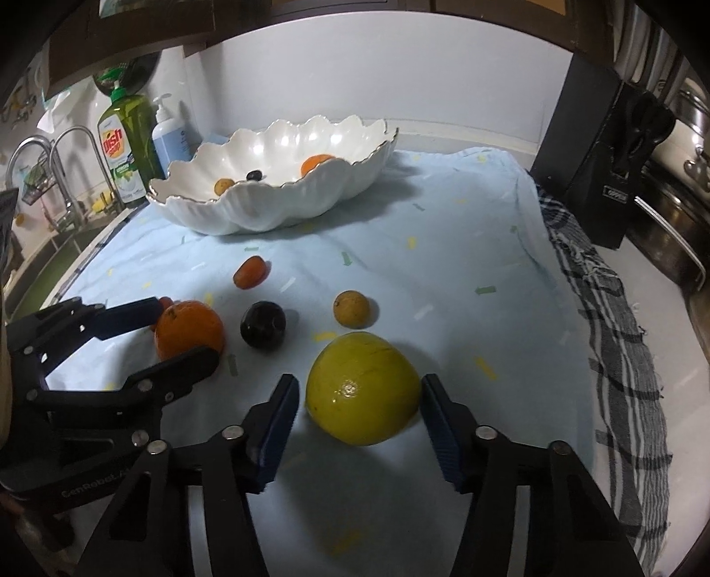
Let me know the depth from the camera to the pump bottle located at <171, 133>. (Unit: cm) 31
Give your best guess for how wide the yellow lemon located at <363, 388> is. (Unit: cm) 4
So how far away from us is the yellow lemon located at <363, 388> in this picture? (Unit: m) 0.09
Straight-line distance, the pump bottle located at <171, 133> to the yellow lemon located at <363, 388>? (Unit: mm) 507
